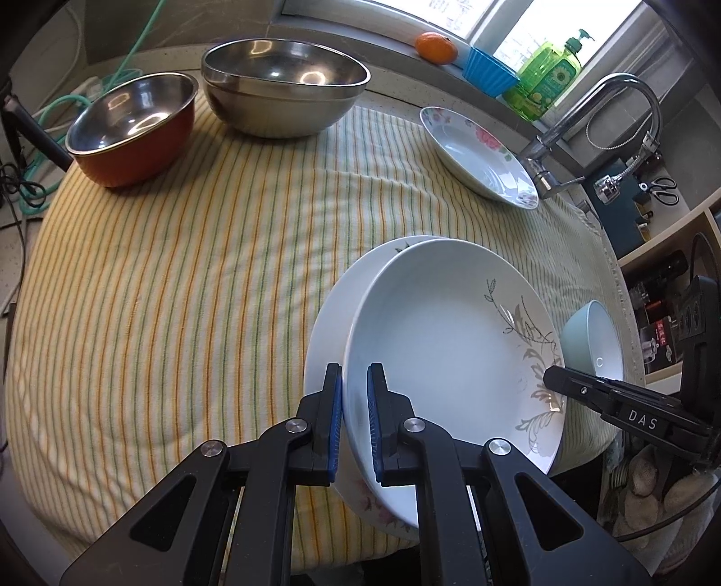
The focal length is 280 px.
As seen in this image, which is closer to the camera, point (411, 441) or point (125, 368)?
point (411, 441)

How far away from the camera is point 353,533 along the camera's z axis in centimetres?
12.3

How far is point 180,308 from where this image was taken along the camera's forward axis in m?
0.139

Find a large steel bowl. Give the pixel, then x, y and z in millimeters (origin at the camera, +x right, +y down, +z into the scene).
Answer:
(284,86), at (-46, -138, 137)

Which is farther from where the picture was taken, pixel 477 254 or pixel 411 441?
pixel 477 254

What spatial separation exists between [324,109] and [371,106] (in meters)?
0.241

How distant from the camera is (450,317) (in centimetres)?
17.6

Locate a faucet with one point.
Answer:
[573,117]

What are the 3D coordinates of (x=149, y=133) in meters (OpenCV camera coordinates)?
(-0.125, -0.101, 0.110)

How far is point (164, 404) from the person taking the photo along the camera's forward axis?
0.117 m

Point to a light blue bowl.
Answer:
(595,342)

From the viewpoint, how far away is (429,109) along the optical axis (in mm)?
277

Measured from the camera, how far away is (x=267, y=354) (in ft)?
0.486

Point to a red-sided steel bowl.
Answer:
(131, 121)

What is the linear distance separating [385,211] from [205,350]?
167 millimetres

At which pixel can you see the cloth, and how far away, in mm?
(181, 271), 146 mm

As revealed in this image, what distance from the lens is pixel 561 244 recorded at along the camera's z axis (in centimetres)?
33.2

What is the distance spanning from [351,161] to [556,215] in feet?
1.196

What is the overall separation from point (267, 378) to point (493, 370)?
0.153 m

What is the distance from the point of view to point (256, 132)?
7.12 inches

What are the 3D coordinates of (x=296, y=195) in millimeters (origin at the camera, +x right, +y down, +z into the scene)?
(-43, -76, 190)

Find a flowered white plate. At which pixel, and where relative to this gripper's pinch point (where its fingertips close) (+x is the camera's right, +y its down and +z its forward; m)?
(329,325), offset (-0.012, -0.023, -0.002)

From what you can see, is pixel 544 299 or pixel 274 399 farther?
pixel 544 299
